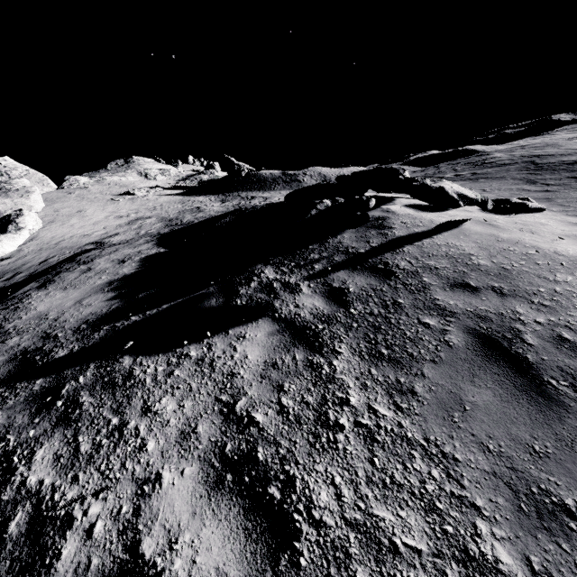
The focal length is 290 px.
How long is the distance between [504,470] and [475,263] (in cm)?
351

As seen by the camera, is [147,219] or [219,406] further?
[147,219]

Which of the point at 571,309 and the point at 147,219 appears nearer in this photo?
the point at 571,309

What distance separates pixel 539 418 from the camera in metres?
2.79

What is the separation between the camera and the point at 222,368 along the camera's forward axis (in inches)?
143

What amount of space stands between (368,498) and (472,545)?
30.0 inches

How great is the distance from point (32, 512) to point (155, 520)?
1.03 m

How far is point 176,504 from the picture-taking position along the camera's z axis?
237 centimetres

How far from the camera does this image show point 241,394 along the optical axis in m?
3.30

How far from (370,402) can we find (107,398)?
9.73 feet

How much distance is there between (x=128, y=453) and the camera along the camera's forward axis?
8.96 feet

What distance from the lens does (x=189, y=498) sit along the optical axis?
2.41m

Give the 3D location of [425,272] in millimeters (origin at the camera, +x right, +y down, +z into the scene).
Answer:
(2414, -277, 5066)

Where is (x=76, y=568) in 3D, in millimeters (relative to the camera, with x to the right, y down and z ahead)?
(-1505, 1984, 2045)

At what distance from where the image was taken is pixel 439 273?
16.3 ft

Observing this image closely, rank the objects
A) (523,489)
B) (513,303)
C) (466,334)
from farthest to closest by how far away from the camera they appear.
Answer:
1. (513,303)
2. (466,334)
3. (523,489)

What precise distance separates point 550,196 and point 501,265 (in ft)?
20.2

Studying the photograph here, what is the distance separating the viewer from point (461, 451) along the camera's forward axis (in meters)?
2.69

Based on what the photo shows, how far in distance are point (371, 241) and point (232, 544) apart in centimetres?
567

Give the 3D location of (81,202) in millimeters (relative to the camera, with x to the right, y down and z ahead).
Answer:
(-23757, -9886, 33125)

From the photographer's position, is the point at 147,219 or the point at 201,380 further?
the point at 147,219

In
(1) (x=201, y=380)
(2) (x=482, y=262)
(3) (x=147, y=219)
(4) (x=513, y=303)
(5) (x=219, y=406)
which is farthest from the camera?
(3) (x=147, y=219)

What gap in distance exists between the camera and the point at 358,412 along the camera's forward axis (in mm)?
3080
